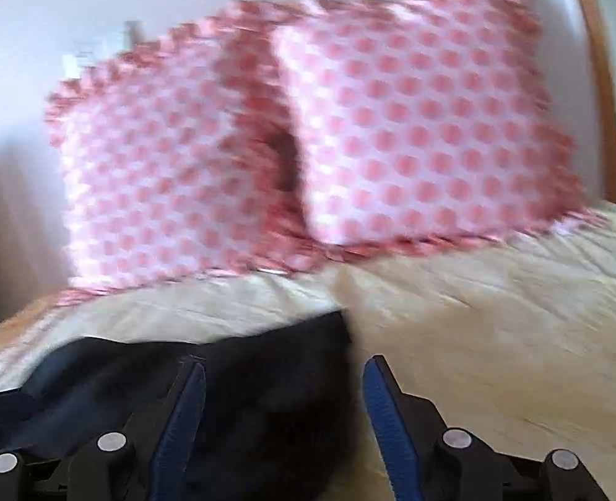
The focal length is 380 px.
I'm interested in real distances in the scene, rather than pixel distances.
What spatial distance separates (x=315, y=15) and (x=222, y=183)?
31.7cm

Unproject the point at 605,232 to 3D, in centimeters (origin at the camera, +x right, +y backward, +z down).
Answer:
(40.4, -40.5, -3.1)

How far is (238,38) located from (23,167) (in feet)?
2.03

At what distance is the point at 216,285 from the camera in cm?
54.7

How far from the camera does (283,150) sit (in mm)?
630

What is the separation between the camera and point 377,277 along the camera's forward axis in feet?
1.50

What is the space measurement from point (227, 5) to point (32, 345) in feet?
2.22

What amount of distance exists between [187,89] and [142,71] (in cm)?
11.8

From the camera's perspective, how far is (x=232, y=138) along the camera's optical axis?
568 mm

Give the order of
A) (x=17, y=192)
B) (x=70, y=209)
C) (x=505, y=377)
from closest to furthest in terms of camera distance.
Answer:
(x=505, y=377) → (x=70, y=209) → (x=17, y=192)

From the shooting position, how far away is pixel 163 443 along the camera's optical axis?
7.4cm

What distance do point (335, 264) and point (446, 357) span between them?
0.25 metres

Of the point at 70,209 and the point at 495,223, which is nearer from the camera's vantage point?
the point at 495,223

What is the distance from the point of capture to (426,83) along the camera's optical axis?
0.46 meters

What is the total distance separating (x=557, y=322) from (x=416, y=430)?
282 millimetres

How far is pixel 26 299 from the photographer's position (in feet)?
2.84

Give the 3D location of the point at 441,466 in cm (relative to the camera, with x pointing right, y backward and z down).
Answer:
(3.0, -7.1, 4.6)

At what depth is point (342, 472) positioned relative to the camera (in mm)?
203

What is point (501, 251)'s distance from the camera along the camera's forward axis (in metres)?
0.45

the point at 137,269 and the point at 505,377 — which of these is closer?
the point at 505,377

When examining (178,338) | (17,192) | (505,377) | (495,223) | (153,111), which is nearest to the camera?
(505,377)

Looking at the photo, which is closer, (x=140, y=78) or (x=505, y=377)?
(x=505, y=377)

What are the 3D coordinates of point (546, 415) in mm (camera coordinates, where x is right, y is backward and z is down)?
(159, -199, 105)
